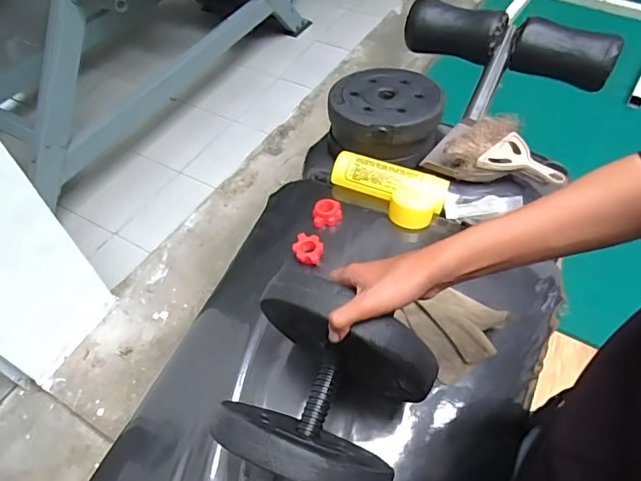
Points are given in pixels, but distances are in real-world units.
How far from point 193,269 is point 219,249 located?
9.9 centimetres

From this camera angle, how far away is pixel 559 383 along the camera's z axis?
1.249 m

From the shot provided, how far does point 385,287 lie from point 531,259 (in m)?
0.122

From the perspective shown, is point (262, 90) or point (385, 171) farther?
point (262, 90)

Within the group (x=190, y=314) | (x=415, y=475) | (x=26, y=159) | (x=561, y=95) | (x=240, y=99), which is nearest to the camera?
(x=415, y=475)

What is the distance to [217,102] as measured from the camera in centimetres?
228.8

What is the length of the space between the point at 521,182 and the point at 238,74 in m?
1.835

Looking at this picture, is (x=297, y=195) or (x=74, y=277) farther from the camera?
(x=74, y=277)

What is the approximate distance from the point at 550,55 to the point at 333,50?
5.258 ft

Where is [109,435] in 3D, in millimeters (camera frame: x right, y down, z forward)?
(-502, 464, 1122)

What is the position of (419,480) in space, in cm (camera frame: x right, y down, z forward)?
(10.7, 26.0, 51.9)

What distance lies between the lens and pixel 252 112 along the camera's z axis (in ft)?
7.459

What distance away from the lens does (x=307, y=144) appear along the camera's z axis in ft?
5.685

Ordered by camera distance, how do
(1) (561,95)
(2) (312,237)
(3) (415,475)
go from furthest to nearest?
(1) (561,95)
(2) (312,237)
(3) (415,475)

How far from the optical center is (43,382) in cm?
117.2

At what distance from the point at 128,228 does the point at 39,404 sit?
894 mm

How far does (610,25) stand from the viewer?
2.120 m

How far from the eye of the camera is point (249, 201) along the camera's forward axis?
61.46 inches

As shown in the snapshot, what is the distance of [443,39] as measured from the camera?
3.895 ft

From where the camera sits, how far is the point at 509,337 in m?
0.624

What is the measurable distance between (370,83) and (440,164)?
0.624 feet

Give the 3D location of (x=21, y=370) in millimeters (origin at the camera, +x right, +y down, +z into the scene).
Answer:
(-716, 312, 1127)

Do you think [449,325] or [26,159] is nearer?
[449,325]
